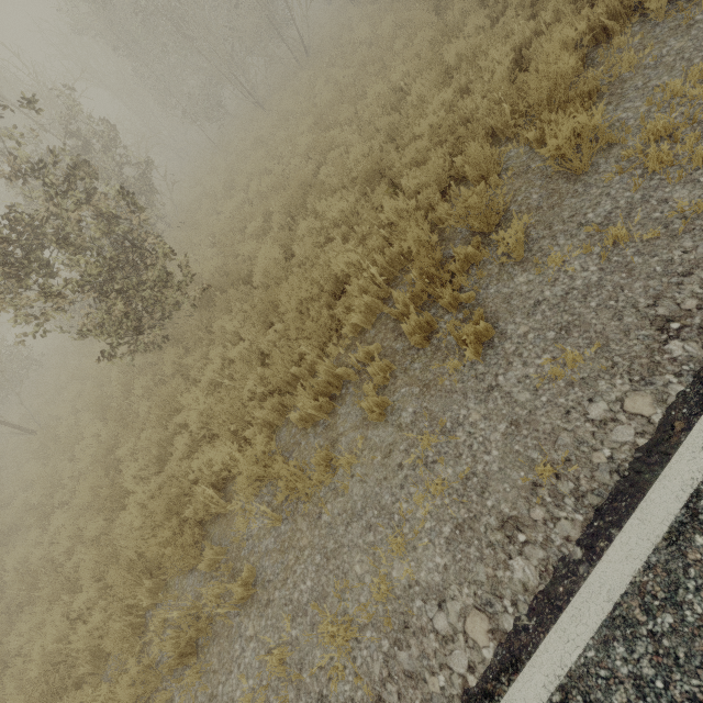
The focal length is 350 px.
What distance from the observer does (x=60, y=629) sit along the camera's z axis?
5.24 metres

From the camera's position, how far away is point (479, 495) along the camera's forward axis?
9.68 ft

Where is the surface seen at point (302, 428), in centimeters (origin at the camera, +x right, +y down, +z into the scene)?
(-65, 103, 469)

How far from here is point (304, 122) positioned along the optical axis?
1093cm

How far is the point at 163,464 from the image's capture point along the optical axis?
261 inches

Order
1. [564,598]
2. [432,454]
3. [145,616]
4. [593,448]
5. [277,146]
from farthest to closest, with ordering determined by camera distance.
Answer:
1. [277,146]
2. [145,616]
3. [432,454]
4. [593,448]
5. [564,598]

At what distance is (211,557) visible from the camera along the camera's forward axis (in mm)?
4211

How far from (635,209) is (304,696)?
5343 mm

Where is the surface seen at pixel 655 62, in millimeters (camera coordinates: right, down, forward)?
(3608, -3438, 4176)

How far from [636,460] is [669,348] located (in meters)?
0.91

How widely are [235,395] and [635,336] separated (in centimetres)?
544

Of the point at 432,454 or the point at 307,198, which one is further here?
the point at 307,198

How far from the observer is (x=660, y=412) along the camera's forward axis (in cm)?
247

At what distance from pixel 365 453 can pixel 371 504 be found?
0.55 metres

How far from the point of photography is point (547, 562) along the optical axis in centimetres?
244

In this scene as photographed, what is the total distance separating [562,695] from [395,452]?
6.63ft

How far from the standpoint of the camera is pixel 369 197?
271 inches

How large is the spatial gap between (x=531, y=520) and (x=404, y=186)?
5281 mm

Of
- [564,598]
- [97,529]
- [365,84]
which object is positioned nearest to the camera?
[564,598]

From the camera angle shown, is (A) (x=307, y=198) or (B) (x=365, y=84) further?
(B) (x=365, y=84)

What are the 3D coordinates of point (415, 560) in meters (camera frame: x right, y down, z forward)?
(0.55, 1.78, 2.99)

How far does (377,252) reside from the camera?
17.8 ft

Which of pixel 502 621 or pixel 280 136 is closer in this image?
pixel 502 621
